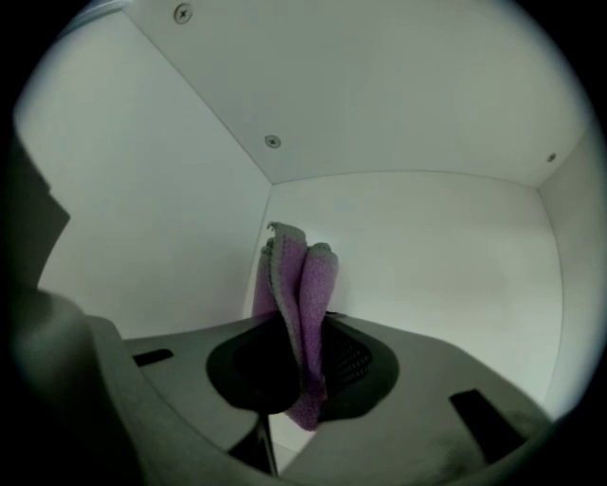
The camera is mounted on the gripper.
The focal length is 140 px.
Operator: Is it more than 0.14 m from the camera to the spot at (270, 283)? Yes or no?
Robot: no
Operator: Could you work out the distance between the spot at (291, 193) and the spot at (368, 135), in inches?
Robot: ~4.0 in
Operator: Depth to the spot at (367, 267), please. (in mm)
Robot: ~110 mm
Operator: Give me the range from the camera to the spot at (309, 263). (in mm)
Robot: ~97 mm
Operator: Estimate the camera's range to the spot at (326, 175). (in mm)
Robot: ~152 mm
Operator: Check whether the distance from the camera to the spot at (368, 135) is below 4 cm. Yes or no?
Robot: no
